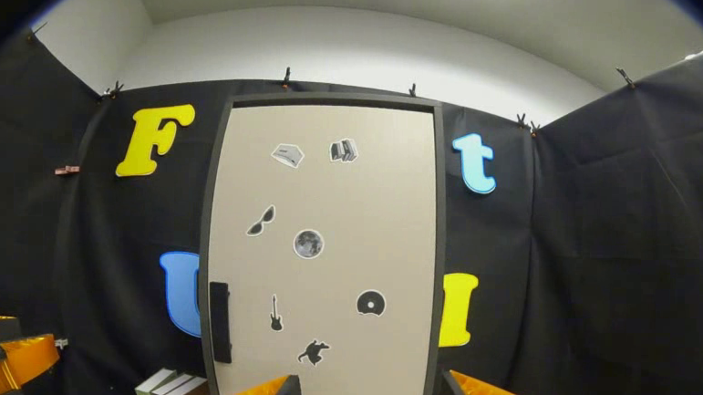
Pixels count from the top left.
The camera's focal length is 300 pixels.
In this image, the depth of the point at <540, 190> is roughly 97.1 centimetres.
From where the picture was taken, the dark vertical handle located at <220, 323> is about 38.8 centimetres away.
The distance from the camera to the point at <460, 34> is 131.6 centimetres.
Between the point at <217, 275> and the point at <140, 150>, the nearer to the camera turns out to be the point at <217, 275>.
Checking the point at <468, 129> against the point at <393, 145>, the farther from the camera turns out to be the point at <468, 129>.
